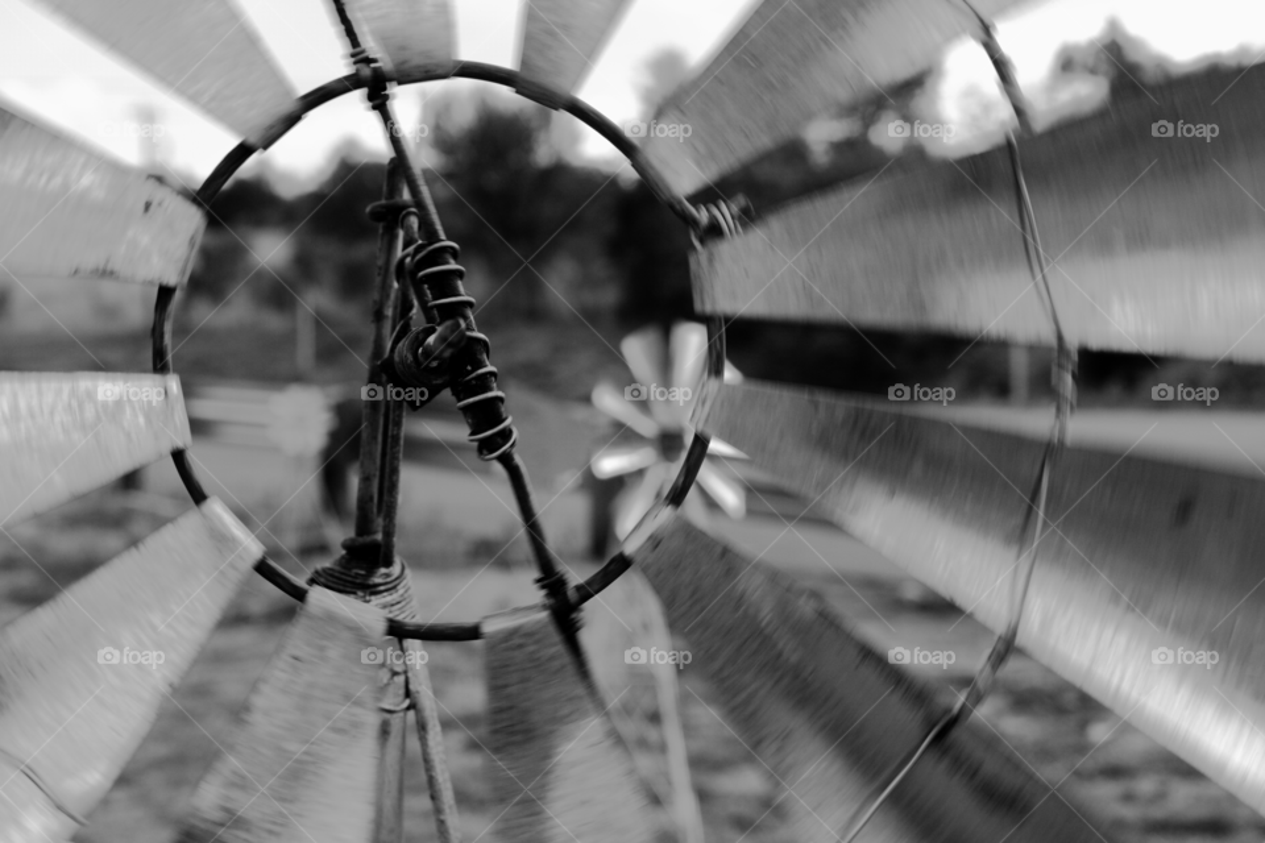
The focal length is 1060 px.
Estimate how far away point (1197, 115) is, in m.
0.31
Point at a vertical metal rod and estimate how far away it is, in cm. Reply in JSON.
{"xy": [376, 373], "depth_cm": 38.9}
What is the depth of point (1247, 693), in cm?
31.0
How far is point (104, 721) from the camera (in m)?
0.35
